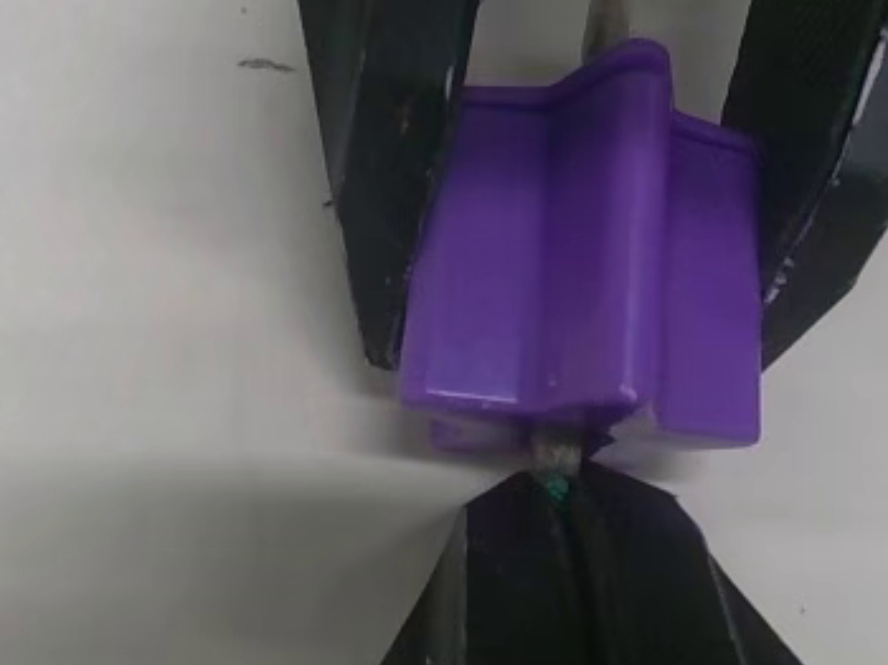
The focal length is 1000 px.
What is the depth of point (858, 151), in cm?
8.1
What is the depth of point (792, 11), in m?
0.086
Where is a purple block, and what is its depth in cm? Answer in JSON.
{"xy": [587, 270], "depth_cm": 8.3}
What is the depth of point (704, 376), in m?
0.085
